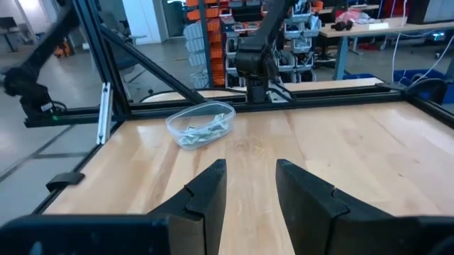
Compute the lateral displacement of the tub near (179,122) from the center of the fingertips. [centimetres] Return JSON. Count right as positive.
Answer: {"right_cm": -12.4}
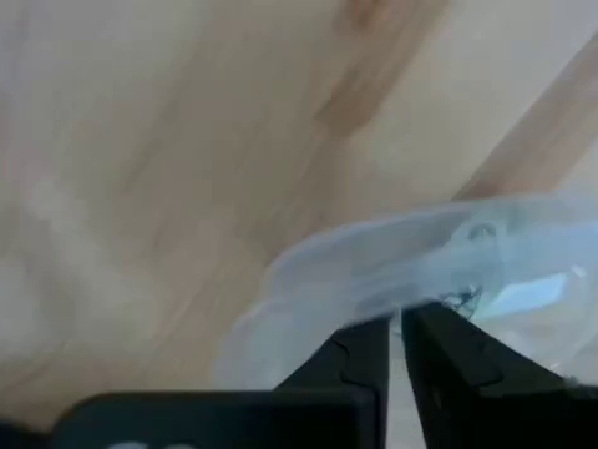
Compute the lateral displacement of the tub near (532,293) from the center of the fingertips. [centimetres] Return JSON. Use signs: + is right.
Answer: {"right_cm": 5.6}
